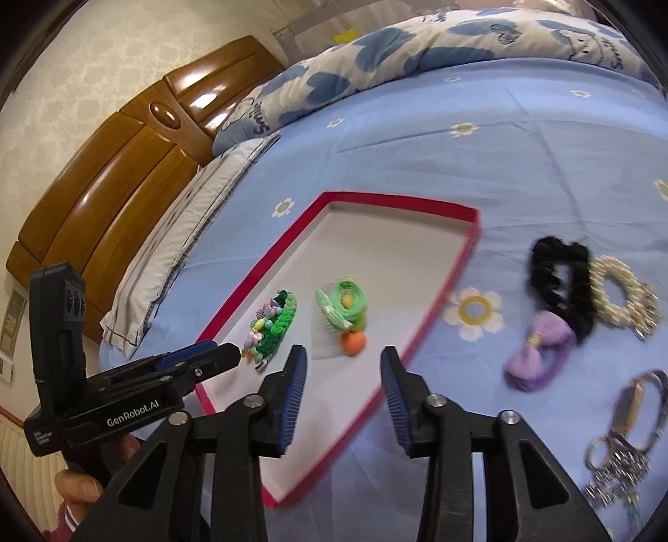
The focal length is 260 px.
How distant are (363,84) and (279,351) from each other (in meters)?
0.789

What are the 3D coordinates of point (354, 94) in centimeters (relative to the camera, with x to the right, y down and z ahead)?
(4.7, -60.9, 65.2)

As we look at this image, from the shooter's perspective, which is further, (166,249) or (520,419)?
(166,249)

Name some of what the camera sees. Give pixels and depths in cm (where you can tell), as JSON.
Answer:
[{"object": "pearl-coloured bracelet", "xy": [622, 296]}, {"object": "green hair tie", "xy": [347, 302]}, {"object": "purple bow tie", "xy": [543, 350]}, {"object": "black scrunchie", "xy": [560, 279], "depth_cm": 13.1}, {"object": "blue bed sheet", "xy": [480, 167], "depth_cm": 25.0}, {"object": "small orange heart", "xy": [353, 344], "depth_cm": 19.7}]

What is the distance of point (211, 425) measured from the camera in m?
0.068

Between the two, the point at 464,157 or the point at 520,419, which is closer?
the point at 520,419

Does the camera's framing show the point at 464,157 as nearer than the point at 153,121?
Yes

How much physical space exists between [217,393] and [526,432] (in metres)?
0.282

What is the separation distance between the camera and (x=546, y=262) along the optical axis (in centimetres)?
14.6

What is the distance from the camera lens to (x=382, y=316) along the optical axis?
0.212 metres

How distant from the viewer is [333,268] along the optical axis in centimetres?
27.5

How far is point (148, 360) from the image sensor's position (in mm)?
163

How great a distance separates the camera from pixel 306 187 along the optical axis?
1.357ft

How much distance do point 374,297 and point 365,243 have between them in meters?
0.072

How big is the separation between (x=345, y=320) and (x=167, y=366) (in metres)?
0.149

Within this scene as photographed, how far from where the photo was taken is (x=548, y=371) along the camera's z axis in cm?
11.5

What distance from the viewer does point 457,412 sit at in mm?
69

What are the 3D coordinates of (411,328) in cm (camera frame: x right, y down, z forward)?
(5.6, 3.3, 19.3)
